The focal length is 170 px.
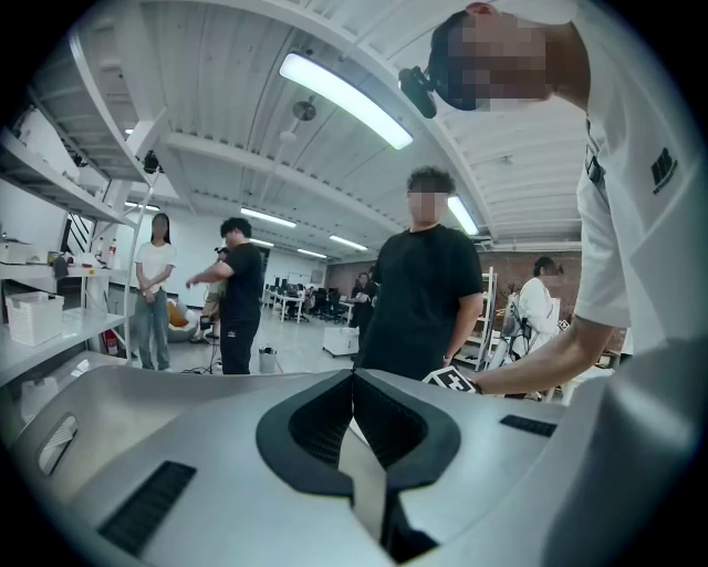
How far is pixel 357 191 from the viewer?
285.9cm

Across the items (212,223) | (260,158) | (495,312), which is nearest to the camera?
(260,158)

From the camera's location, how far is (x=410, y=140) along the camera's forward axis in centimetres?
123.1

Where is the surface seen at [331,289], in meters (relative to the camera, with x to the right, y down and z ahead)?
(-0.671, 0.146, 5.105)

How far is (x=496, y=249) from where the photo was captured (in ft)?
10.106

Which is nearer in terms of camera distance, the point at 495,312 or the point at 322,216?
the point at 495,312

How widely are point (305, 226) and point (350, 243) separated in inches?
53.67

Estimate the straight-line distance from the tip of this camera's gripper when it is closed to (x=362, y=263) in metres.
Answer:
4.716

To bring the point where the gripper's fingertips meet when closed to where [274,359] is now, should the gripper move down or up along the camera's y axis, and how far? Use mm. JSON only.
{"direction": "down", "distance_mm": 962}

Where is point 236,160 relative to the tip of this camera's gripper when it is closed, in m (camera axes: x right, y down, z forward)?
(-1.719, -1.883, 1.706)

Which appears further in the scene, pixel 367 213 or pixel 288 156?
pixel 367 213

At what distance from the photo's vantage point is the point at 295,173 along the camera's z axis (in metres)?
2.372

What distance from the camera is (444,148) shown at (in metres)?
1.374

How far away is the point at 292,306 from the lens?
16.480 ft

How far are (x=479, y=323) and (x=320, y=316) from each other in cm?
432.4

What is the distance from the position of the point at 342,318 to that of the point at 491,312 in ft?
12.960

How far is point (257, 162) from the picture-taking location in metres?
1.990

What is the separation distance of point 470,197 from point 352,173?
2027mm

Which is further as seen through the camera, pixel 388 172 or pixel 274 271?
pixel 274 271

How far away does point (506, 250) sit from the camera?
2.933m

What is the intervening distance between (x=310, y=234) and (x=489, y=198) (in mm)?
4313

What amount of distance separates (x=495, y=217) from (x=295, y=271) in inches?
205.67

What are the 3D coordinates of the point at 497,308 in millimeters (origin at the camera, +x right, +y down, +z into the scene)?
(3134, 514, 2975)

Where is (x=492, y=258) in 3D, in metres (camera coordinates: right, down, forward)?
(3.244, -0.612, 3.217)

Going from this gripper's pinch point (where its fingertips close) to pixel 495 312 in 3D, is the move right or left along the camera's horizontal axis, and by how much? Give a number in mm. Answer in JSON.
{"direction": "right", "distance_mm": 3049}

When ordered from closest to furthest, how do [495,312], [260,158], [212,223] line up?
[260,158] → [495,312] → [212,223]

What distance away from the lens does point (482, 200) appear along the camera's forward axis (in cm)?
205.9
